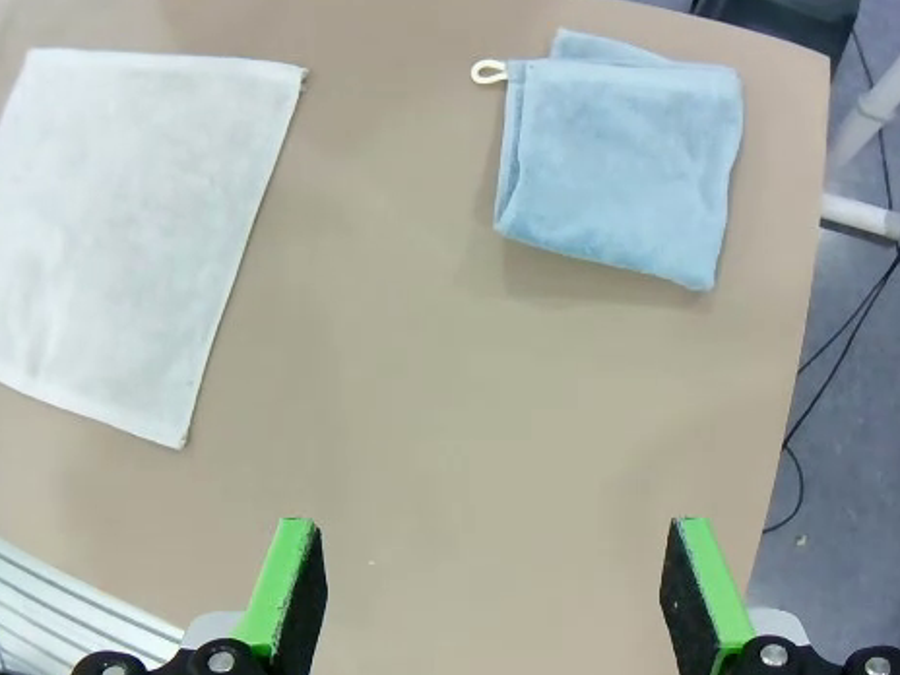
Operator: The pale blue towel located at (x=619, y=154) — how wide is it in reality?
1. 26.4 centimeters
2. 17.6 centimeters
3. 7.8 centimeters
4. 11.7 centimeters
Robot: 2. 17.6 centimeters
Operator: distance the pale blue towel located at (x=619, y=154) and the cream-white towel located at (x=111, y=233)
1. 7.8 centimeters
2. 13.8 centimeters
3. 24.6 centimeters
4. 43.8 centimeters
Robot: 4. 43.8 centimeters
